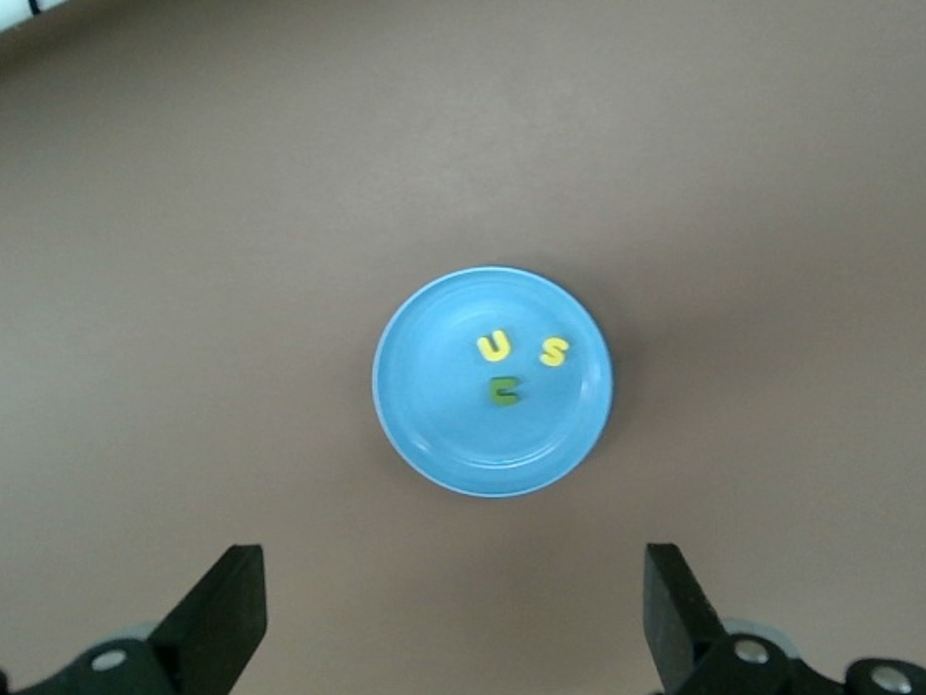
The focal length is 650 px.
Q1. Find the true width of the blue plate.
A1. 19.8 centimetres

